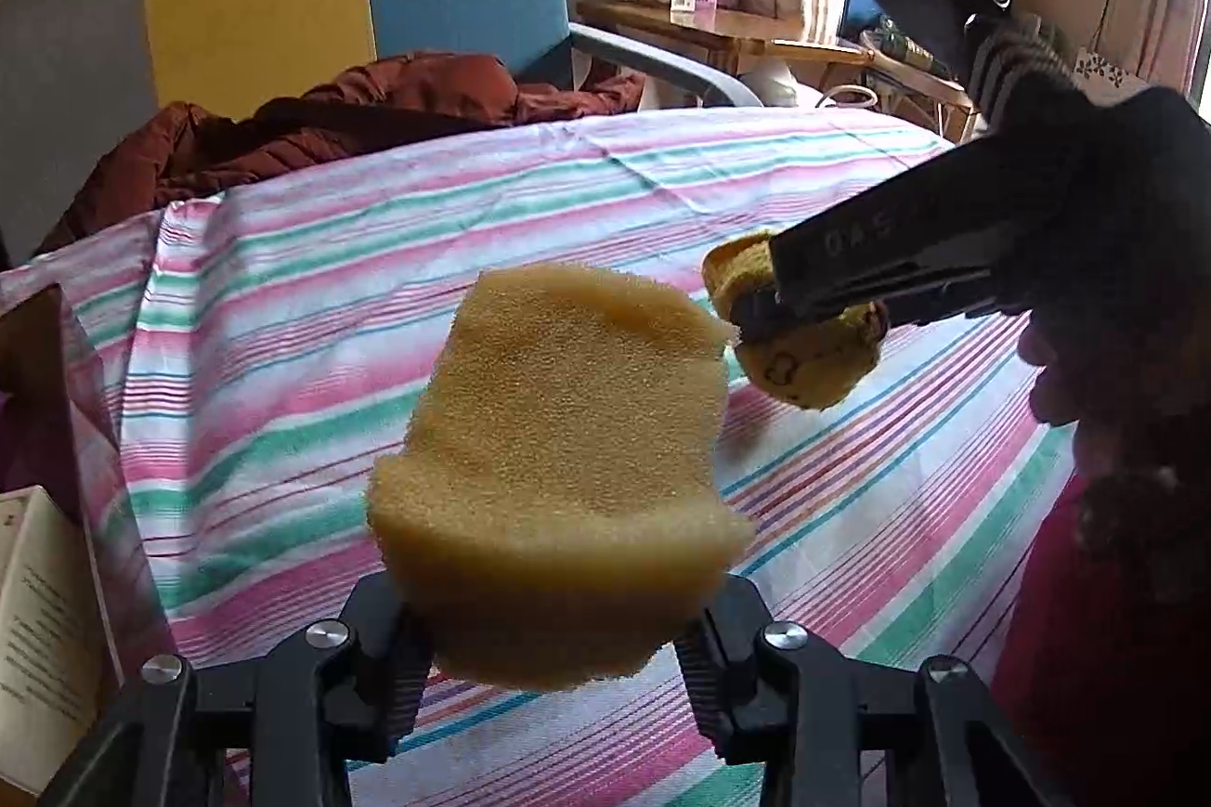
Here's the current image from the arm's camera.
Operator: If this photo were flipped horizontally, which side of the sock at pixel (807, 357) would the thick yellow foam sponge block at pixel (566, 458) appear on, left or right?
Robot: right
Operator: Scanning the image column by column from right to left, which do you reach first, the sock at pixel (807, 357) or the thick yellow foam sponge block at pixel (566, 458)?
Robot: the sock
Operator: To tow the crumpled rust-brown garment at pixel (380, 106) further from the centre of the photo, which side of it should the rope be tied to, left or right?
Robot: left
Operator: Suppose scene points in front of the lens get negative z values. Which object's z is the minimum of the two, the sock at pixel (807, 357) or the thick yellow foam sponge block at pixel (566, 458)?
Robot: the sock
